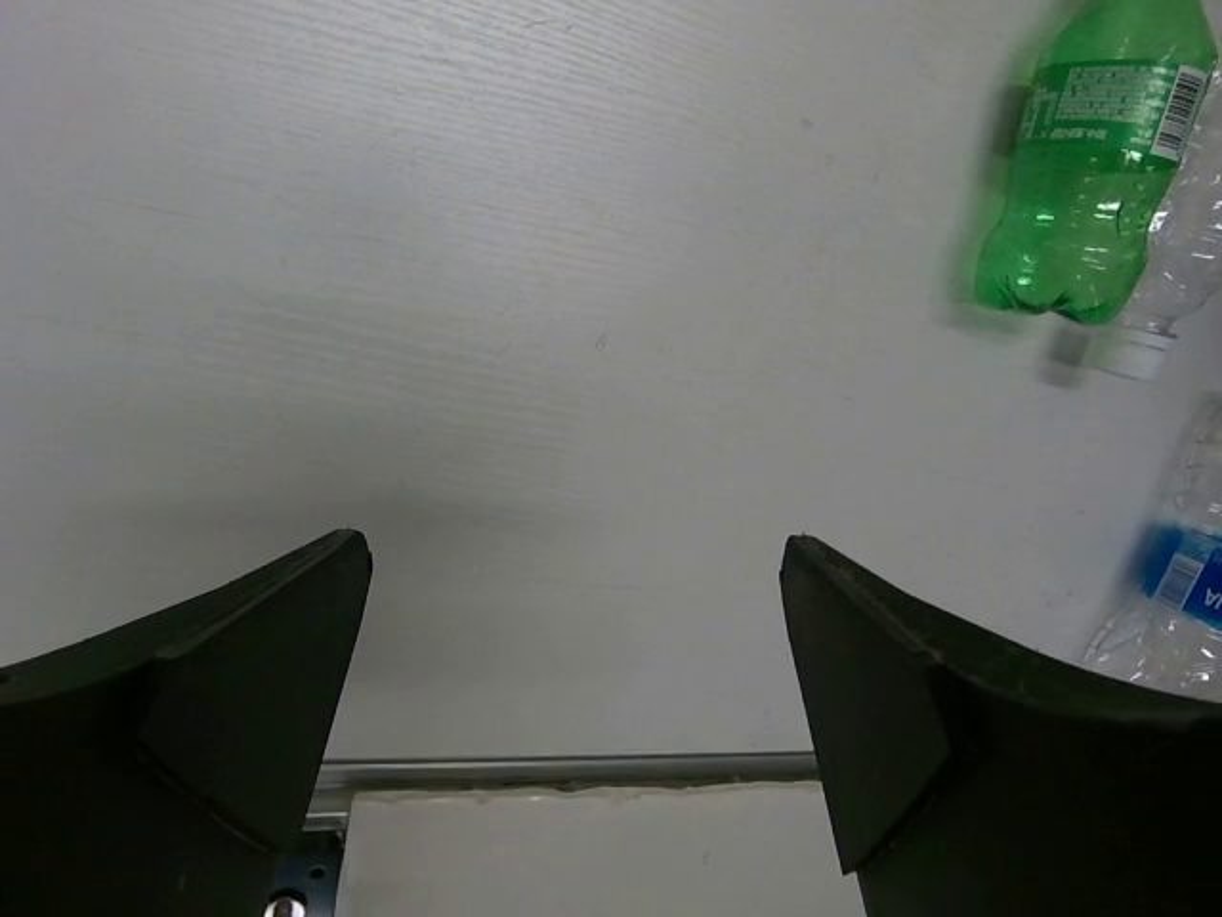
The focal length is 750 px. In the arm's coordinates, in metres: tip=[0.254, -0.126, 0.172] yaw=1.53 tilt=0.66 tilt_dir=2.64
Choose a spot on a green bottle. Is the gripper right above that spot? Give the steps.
Green bottle: at (1121, 77)
Where the gripper would land: (453, 394)
Offset right in the picture ≈ 0.248 m
Offset up in the picture ≈ 0.117 m
Picture right, in the arm's axes = (cos(yaw), sin(yaw)) = (cos(1.53), sin(1.53)) = (0.041, 0.999)
Picture up, in the arm's axes = (-sin(yaw), cos(yaw)) = (-0.999, 0.041)
Move = offset right * picture right + offset up * picture up = 0.248 * (0.041, 0.999) + 0.117 * (-0.999, 0.041) = (-0.107, 0.253) m
Target = tip + move = (0.254, -0.126) + (-0.107, 0.253) = (0.147, 0.127) m
Distance to move = sqrt((-0.107)^2 + 0.253^2) = 0.275 m
Lined up (within 0.02 m)? 0.275 >= 0.02, so no
